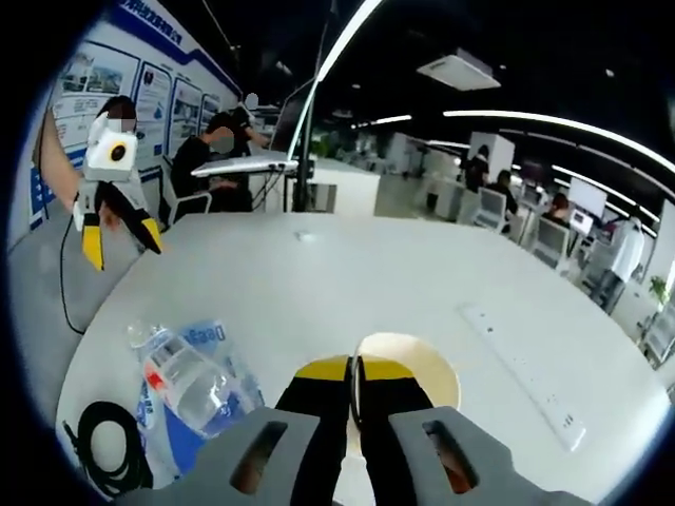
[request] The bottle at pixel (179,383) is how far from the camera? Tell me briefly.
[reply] Roughly 0.09 m from the viewpoint.
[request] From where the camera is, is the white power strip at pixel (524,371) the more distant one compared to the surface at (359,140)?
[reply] Nope.
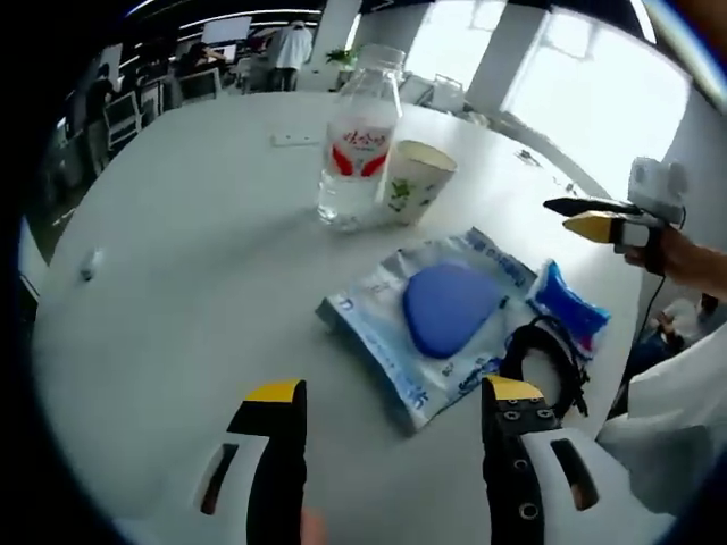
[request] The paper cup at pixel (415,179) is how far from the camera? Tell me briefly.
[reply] Roughly 0.22 m from the viewpoint.
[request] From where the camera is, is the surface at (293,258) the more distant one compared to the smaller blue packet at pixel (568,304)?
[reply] Nope.
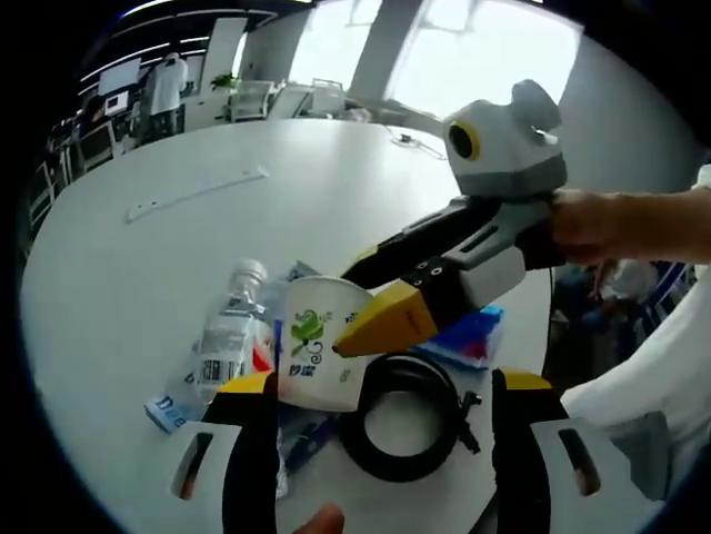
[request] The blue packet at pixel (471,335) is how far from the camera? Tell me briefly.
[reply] Roughly 0.24 m from the viewpoint.
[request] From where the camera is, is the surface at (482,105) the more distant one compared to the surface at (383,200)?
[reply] Nope.
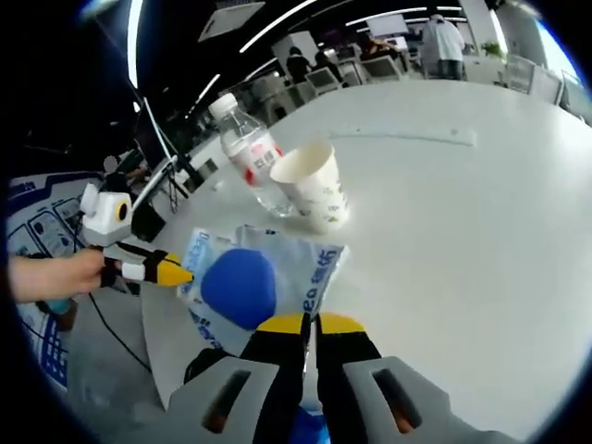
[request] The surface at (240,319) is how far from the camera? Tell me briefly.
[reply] Roughly 0.15 m from the viewpoint.
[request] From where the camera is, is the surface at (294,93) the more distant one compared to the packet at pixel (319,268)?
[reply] Yep.
